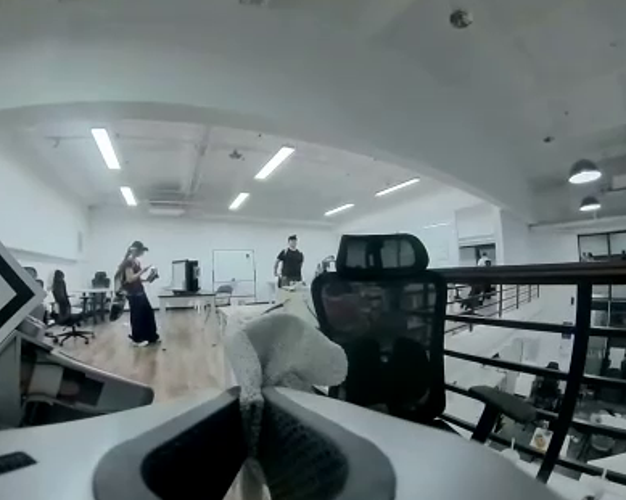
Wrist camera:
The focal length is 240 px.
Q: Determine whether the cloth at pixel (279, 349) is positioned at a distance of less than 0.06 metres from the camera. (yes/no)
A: no
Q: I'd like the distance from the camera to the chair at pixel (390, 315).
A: 0.87 metres
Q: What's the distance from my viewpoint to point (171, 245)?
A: 4.37 metres
